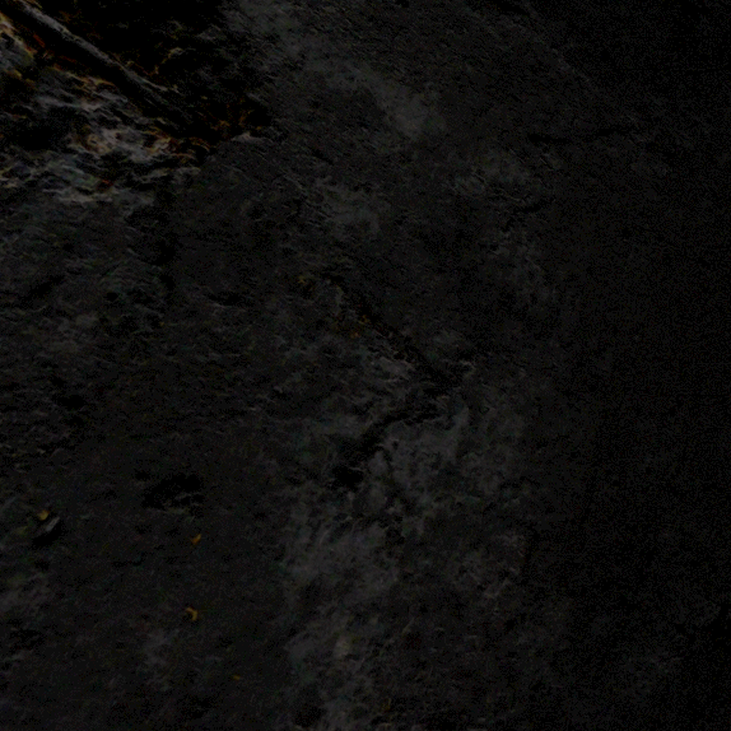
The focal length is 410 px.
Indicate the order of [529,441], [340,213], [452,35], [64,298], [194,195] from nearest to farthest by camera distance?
[64,298] < [194,195] < [340,213] < [529,441] < [452,35]

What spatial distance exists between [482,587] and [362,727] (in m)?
0.46

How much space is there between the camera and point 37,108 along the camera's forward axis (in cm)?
101

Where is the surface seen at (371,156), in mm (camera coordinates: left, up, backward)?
(-19, 697, -1333)

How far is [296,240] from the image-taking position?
1192mm

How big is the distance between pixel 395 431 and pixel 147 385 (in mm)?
673

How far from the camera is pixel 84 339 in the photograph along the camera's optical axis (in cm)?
96

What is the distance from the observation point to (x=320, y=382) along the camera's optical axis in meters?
1.15

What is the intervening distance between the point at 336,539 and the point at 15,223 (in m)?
1.12

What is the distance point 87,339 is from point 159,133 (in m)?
0.61

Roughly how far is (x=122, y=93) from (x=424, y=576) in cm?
158

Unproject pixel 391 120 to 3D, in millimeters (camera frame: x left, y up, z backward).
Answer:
(-90, 850, -1387)

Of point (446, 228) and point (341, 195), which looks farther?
point (446, 228)

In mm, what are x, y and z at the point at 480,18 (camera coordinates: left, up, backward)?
(-468, 1414, -1627)

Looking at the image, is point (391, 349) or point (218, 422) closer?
point (218, 422)

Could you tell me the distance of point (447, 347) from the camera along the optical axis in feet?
4.29

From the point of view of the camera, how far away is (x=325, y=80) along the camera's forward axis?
4.34 feet

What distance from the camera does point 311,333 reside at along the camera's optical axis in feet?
3.81

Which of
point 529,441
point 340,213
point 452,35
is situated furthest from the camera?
point 452,35

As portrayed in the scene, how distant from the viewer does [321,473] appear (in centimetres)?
111

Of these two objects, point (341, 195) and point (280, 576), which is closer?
point (280, 576)

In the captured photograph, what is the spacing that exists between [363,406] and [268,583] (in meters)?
0.51

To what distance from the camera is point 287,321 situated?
1142 mm
